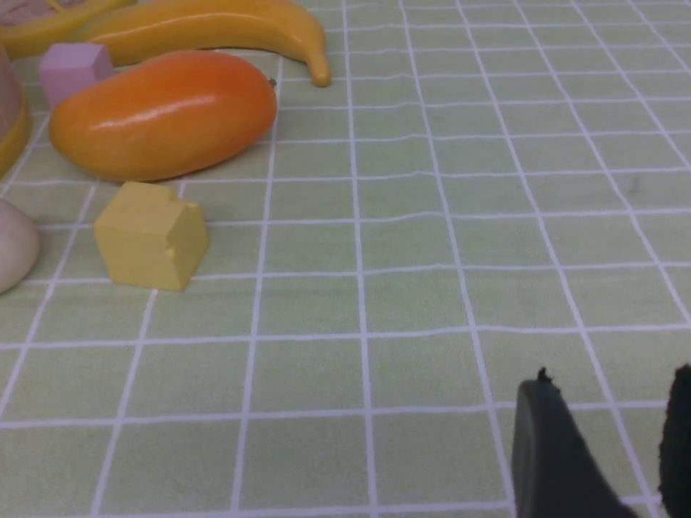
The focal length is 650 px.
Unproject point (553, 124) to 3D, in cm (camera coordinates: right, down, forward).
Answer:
(13.0, -8.4, 40.7)

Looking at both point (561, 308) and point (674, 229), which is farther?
point (674, 229)

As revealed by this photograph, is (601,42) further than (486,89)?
Yes

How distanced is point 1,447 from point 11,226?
0.345 feet

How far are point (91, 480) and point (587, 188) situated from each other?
11.10 inches

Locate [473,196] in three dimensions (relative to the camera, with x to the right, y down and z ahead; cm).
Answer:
(7.0, -3.4, 35.7)

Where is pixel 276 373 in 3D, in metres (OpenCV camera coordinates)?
(-0.029, 0.048, 0.271)

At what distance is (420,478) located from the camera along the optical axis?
235mm

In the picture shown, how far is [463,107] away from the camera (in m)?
0.424

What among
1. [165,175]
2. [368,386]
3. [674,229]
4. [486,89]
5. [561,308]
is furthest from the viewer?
[486,89]

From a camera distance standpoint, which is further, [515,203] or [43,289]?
[515,203]

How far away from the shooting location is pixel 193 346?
0.283m

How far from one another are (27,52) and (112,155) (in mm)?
204

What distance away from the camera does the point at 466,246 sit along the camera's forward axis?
327mm

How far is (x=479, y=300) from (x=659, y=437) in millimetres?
92

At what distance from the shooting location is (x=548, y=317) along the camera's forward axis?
0.953 ft

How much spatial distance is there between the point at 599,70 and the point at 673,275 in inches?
8.00

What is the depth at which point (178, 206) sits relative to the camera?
0.298 meters

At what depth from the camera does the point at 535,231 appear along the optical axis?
1.095 ft

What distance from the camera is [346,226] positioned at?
0.340 m

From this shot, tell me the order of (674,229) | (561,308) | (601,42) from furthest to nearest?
(601,42), (674,229), (561,308)

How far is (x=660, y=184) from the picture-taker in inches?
14.15

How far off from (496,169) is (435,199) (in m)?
0.046
